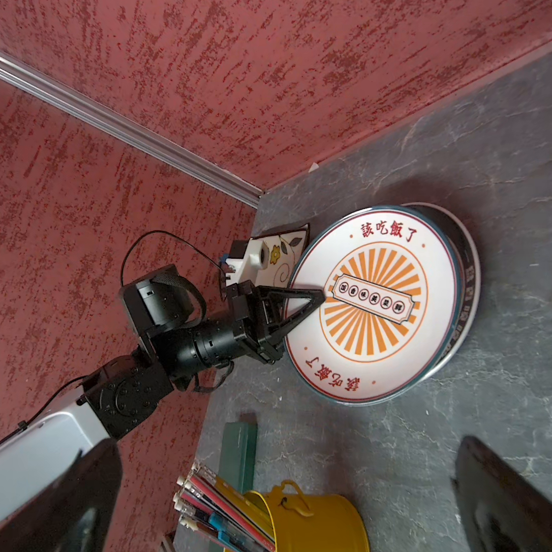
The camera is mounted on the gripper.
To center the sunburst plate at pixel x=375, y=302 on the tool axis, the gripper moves 11.0 cm to the right and 12.3 cm down.
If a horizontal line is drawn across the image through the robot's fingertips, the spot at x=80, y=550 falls below it.
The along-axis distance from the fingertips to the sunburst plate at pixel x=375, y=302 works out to 26.7 cm.
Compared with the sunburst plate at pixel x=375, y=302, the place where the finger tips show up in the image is lower.
